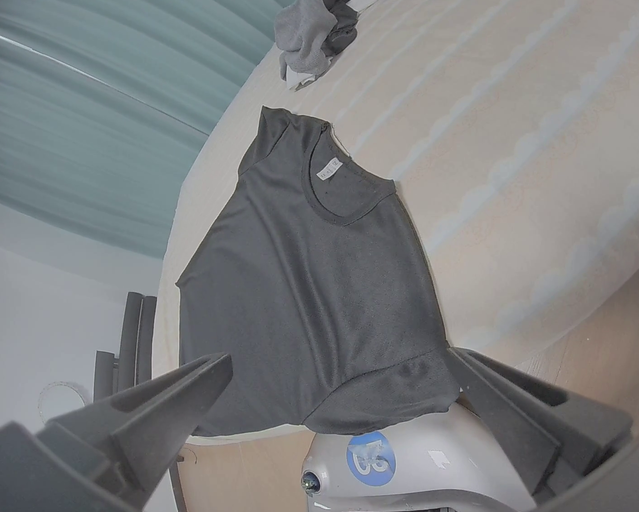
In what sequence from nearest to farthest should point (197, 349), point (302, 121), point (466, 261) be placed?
1. point (466, 261)
2. point (302, 121)
3. point (197, 349)

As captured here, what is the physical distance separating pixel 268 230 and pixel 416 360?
257mm

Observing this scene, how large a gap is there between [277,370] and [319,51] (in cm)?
50.4

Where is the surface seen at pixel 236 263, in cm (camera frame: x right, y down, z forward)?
(-14.5, 1.5, 39.7)

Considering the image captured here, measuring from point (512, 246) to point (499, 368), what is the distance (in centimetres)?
9.6

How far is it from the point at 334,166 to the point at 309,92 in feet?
0.792

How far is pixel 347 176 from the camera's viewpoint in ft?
0.823

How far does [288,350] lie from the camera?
0.825 feet

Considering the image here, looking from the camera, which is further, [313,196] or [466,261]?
[313,196]

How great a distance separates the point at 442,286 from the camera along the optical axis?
154 millimetres

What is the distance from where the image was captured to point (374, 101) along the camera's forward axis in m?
0.253

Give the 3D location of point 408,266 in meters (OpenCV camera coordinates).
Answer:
(0.068, 0.009, 0.172)

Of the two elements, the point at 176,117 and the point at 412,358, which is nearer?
the point at 412,358

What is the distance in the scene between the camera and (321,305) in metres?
0.232

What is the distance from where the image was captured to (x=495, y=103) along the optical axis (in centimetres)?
14.0

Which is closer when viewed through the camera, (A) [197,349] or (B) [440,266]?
(B) [440,266]

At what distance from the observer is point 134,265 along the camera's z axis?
2188mm

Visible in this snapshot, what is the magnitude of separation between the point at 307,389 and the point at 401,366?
0.358ft

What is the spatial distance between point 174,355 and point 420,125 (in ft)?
2.458

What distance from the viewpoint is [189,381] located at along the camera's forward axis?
0.223 feet

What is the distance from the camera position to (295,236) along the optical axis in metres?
0.290

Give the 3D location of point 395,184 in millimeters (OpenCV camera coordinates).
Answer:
(70, -65, 203)

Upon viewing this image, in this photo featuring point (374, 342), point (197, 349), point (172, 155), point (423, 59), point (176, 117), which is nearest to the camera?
point (374, 342)
